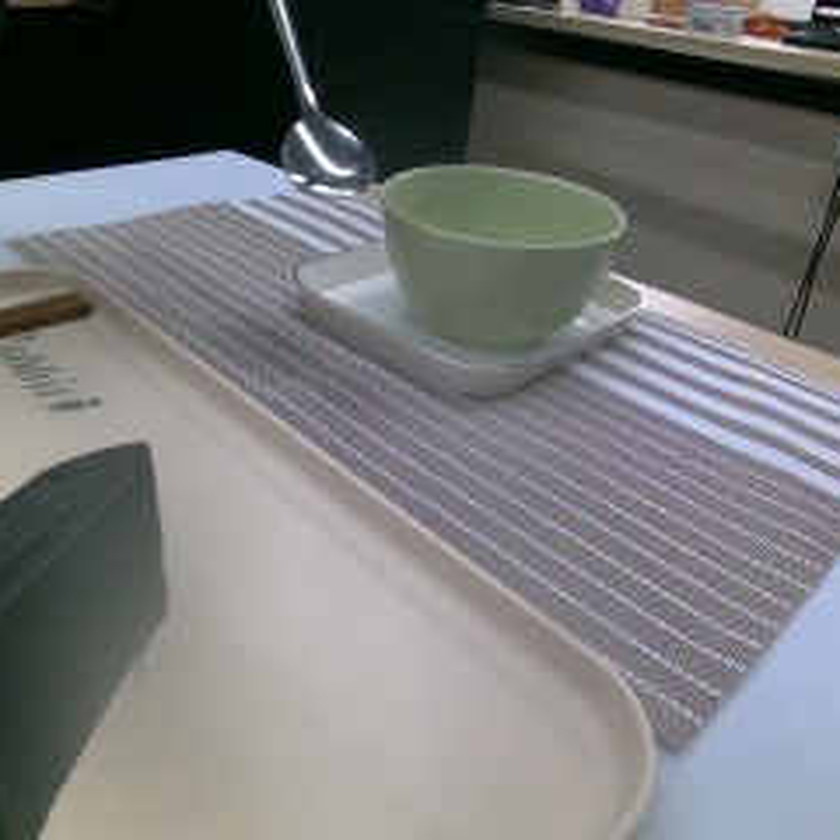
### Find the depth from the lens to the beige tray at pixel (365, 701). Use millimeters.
About 200 millimeters.

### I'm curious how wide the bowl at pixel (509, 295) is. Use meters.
About 0.101 meters.

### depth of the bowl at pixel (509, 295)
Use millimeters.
About 340 millimeters.

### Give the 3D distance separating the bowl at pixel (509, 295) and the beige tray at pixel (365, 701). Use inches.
About 7.7 inches.

